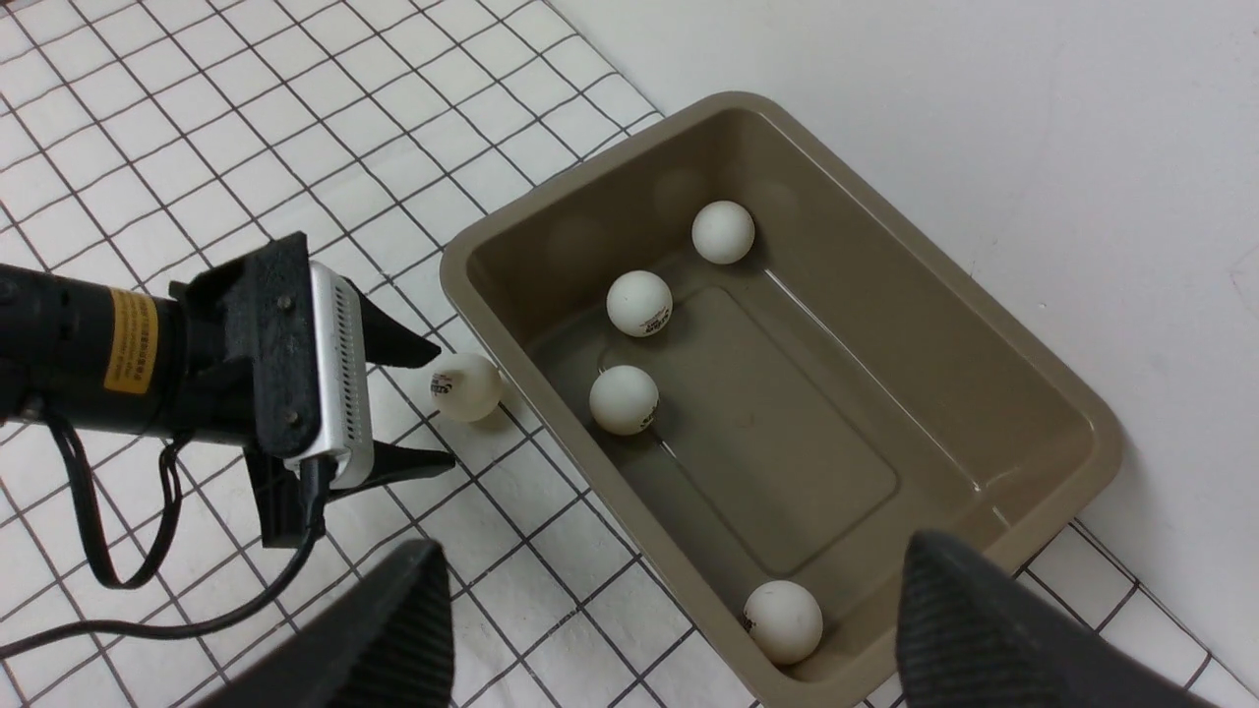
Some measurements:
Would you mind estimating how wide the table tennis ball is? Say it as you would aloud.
four centimetres

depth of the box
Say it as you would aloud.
fifty-one centimetres

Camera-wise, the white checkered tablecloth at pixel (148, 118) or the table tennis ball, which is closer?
the table tennis ball

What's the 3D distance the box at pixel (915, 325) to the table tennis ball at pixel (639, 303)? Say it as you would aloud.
sixteen centimetres

